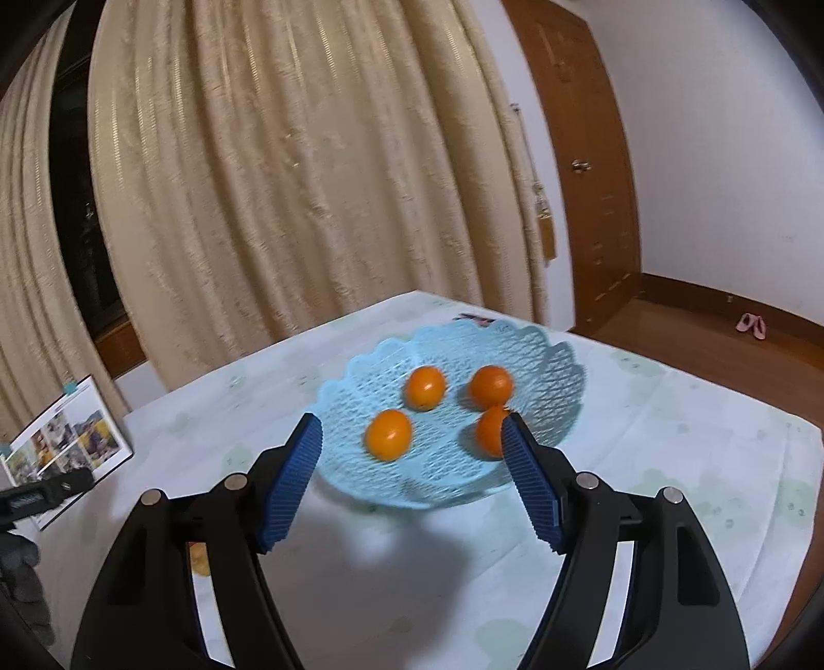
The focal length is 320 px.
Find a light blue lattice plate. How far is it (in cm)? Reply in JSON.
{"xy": [442, 468], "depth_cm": 22.2}
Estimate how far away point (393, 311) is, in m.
0.56
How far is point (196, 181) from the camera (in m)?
0.55
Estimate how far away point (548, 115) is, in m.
1.07
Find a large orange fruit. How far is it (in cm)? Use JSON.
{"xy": [490, 387], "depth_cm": 25.5}
